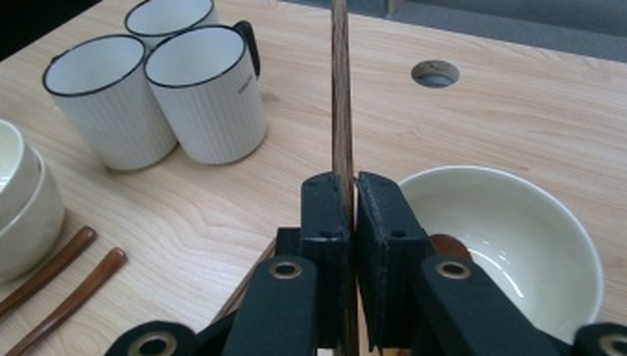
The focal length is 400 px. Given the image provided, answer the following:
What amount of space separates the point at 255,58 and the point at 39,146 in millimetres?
252

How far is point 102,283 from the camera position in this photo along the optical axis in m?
0.305

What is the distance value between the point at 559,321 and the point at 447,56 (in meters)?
0.314

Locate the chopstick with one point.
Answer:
[340, 71]

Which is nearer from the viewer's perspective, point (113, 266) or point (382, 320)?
point (382, 320)

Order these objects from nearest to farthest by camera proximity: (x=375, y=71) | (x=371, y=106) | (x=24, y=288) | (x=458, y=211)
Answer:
1. (x=458, y=211)
2. (x=24, y=288)
3. (x=371, y=106)
4. (x=375, y=71)

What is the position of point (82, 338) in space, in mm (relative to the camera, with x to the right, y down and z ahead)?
(-164, 114, 281)

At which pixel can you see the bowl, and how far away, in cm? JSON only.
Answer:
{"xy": [513, 237], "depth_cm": 25.5}

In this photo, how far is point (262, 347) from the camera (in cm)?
5.4

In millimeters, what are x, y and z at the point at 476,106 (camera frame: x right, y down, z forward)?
(158, -70, 387)

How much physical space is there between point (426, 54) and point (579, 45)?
4.121 ft

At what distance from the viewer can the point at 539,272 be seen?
24.1 centimetres

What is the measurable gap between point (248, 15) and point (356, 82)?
0.726 ft

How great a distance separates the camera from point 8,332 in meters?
0.289

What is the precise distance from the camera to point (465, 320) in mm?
58

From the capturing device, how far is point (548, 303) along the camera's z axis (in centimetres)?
22.9

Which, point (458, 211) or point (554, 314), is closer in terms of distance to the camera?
point (554, 314)

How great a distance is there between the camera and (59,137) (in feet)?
1.413

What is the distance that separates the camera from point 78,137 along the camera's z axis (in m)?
0.426
